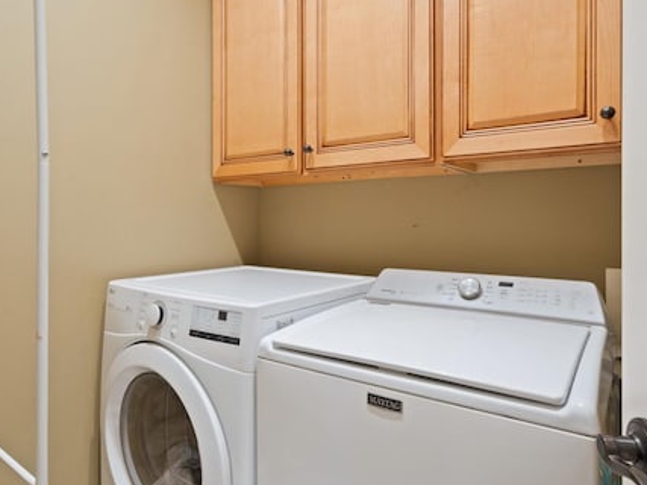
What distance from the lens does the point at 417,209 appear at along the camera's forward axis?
172cm

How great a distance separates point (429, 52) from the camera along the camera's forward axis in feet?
4.26

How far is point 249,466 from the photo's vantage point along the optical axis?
3.43 ft

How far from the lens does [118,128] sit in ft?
4.87

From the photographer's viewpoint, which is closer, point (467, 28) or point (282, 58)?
point (467, 28)

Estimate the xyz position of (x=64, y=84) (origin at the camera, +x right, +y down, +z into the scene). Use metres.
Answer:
(-0.84, -0.51, 1.32)

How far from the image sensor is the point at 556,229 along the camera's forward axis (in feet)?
4.83

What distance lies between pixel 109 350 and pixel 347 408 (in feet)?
2.94

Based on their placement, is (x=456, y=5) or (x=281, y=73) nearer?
(x=456, y=5)

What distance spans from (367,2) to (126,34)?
862 mm

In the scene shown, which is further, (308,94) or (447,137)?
(308,94)

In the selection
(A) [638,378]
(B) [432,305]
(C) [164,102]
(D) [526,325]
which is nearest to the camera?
(A) [638,378]

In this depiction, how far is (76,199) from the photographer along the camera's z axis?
1371 mm

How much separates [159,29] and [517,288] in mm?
1559

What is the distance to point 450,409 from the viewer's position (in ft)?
2.56

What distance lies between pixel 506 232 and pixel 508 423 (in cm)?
95

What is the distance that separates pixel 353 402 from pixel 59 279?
3.43ft

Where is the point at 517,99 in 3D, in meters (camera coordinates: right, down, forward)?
(0.52, -0.39, 1.19)

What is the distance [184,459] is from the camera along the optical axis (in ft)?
4.31

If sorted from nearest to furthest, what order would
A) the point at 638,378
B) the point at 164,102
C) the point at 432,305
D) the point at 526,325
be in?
the point at 638,378 → the point at 526,325 → the point at 432,305 → the point at 164,102

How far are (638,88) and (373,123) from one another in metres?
0.96

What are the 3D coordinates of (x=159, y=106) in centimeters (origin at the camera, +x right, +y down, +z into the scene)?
(-64, -53, 162)

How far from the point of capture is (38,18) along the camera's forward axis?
666 millimetres
